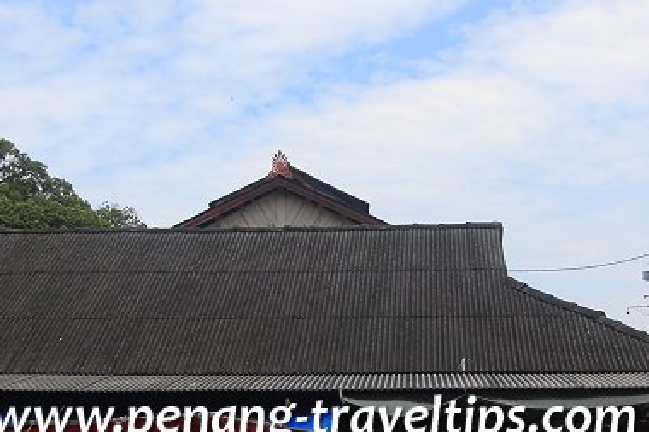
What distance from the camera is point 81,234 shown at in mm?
22311

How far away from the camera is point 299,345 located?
58.9ft

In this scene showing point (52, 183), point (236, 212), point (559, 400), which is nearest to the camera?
point (559, 400)

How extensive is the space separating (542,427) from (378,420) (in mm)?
2344

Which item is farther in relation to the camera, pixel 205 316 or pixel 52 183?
pixel 52 183

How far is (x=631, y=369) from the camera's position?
16.6 meters

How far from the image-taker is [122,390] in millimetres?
15657

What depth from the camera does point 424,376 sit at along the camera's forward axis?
16.7 meters

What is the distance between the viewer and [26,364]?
694 inches

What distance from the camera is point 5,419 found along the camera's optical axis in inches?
610

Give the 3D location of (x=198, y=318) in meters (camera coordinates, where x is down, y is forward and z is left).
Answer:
(1.58, 18.96, 1.93)

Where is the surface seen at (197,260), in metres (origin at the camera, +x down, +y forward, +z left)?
(0.76, 21.18, 2.17)

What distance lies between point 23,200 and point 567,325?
1336 inches

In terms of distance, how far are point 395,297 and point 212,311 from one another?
2.86m

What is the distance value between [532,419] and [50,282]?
28.5ft

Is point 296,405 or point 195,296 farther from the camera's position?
point 195,296

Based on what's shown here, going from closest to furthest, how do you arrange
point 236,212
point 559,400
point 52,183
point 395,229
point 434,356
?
1. point 559,400
2. point 434,356
3. point 395,229
4. point 236,212
5. point 52,183

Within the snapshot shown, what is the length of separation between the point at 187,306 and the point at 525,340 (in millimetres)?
5353

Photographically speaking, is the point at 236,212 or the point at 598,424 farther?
the point at 236,212

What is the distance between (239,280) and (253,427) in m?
5.51

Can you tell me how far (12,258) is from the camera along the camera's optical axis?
846 inches

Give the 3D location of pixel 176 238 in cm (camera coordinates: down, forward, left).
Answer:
(40, 2213, 264)

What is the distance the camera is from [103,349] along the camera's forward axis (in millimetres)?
18095
